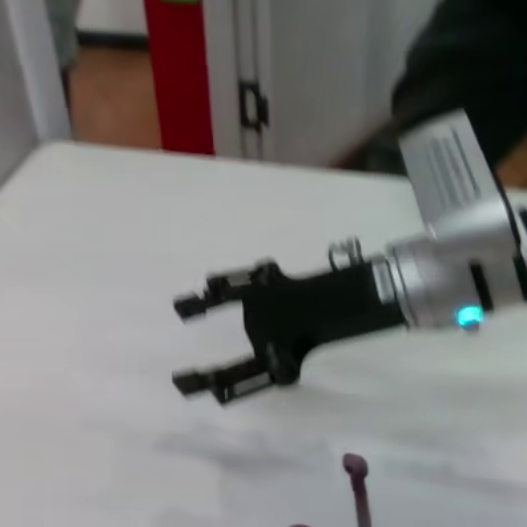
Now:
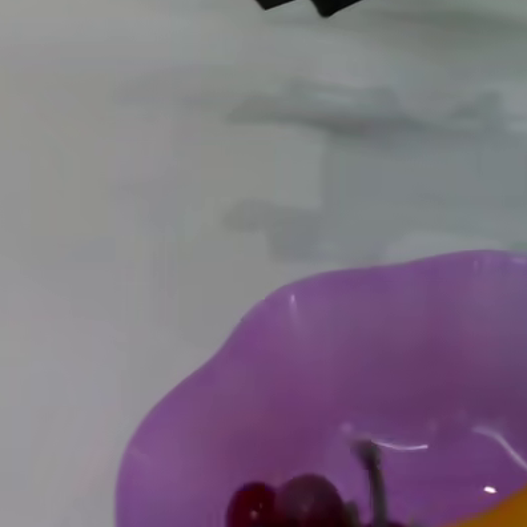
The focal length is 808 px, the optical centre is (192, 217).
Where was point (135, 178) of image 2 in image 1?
[57, 507]
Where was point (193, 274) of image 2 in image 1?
out of view
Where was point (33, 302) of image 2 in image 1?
out of view
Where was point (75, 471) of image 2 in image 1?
out of view
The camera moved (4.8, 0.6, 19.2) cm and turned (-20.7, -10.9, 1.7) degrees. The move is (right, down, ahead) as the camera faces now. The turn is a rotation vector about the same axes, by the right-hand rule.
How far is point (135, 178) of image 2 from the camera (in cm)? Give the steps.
In image 1: (57, 507)
Lens distortion: small
With the camera's turn undone = (57, 507) rotated by (20.7, 10.9, -1.7) degrees = (221, 203)
Disparity in x = 221 - 135 = 86 px
Pixels from centre = 221 - 192 = 29 px
Depth = (focal length * move right - pixels from centre * move ahead) / disparity = (808 * 4.8 - 29 * 19.2) / 86 = (3878.4 - 556.8) / 86 = 3321.6 / 86 = 38.6 cm
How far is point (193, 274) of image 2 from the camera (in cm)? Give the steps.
In image 1: out of view, so can't triangulate
Depth ≈ 34.4 cm
